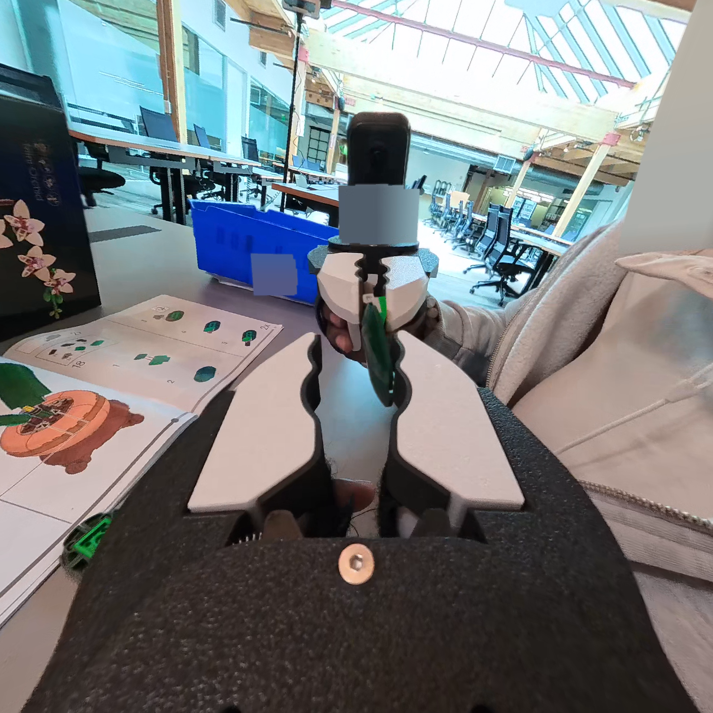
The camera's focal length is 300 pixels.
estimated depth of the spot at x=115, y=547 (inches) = 2.2
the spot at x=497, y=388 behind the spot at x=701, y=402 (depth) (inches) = 4.6
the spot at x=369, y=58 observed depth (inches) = 193.7
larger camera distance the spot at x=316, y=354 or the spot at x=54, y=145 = spot at x=54, y=145
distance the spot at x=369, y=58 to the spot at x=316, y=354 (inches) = 270.5
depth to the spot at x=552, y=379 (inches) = 9.1
